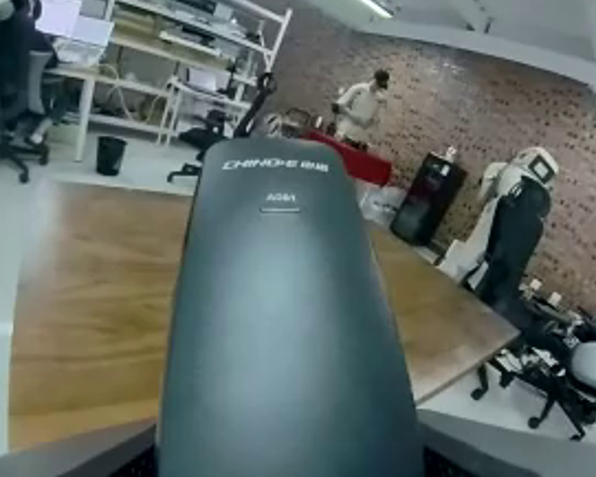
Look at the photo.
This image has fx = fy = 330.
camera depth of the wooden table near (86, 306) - 0.31m.
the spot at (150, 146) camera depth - 3.09m.
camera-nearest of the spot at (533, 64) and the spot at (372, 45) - The spot at (533, 64).
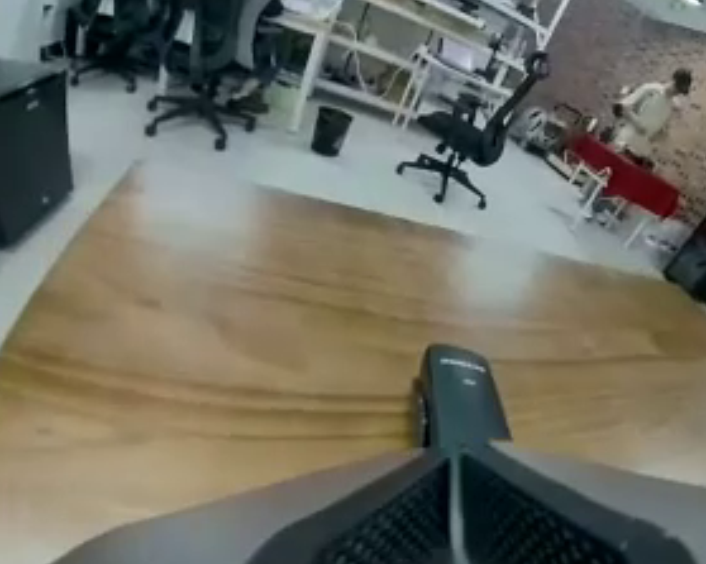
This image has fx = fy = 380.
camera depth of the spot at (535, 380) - 0.31m.
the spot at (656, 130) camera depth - 2.44m.
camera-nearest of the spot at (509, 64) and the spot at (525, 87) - The spot at (525, 87).
